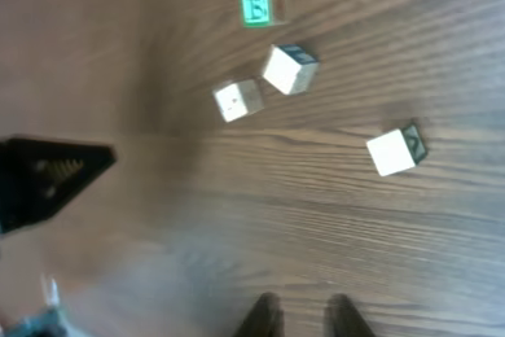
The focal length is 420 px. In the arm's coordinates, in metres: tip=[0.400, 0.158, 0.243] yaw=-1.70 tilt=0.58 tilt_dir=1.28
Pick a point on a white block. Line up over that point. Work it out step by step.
White block: at (293, 65)
Where the gripper would land: (499, 112)
Offset right in the picture ≈ -0.157 m
Offset up in the picture ≈ 0.024 m
Picture right, in the arm's axes = (cos(yaw), sin(yaw)) = (cos(-1.70), sin(-1.70)) = (-0.129, -0.992)
Picture up, in the arm's axes = (-sin(yaw), cos(yaw)) = (0.992, -0.129)
Move = offset right × picture right + offset up × picture up = -0.157 × (-0.129, -0.992) + 0.024 × (0.992, -0.129) = (0.044, 0.153) m
Goal = tip + move = (0.400, 0.158) + (0.044, 0.153) = (0.444, 0.311) m
Length of the move = √(0.044² + 0.153²) = 0.159 m
Lined up before moving (within 0.02 m)? 0.159 ≥ 0.02, so no
